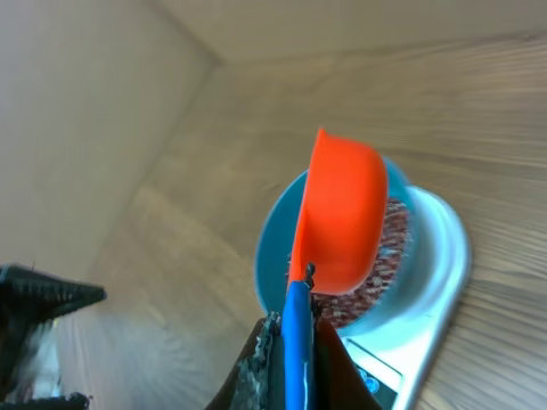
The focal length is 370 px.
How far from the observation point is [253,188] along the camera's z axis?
2.029ft

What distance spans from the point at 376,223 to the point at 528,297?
0.769 ft

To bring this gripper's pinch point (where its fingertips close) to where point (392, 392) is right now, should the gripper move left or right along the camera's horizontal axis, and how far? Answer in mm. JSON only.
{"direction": "right", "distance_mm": 90}

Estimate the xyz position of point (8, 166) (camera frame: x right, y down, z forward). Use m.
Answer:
(-0.566, -0.082, 0.842)

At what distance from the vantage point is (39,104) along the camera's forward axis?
83.8 centimetres

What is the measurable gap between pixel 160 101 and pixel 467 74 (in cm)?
77.0

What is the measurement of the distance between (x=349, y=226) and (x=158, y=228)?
72.8cm

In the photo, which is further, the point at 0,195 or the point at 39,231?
the point at 39,231

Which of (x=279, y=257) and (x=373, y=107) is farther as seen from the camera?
(x=373, y=107)

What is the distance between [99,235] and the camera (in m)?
0.979

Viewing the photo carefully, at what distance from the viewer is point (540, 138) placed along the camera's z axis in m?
0.320

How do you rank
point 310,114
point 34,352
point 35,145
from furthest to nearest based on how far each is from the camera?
point 35,145 > point 310,114 > point 34,352

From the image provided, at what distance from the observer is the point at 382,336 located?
1.054 ft

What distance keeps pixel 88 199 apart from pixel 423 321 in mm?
873

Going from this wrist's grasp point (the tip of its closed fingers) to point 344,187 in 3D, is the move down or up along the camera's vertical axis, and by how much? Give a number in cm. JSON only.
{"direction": "up", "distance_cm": 4.0}

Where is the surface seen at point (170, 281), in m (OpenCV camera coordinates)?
(-0.179, 0.135, 0.668)

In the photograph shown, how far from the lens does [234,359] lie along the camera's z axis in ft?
1.552

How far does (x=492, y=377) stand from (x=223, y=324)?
343mm

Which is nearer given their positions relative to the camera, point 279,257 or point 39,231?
point 279,257

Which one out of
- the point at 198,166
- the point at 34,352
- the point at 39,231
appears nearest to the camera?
the point at 34,352

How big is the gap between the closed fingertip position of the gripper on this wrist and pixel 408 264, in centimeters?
18.3

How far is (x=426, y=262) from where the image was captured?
0.988 feet

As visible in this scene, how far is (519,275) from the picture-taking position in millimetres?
285

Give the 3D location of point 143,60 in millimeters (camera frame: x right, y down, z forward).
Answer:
(-313, -349, 921)

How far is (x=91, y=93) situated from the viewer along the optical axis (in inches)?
34.85

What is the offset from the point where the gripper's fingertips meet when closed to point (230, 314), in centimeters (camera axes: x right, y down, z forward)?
(-6.6, 11.6, 42.0)

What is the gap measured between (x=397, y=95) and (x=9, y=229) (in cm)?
87.7
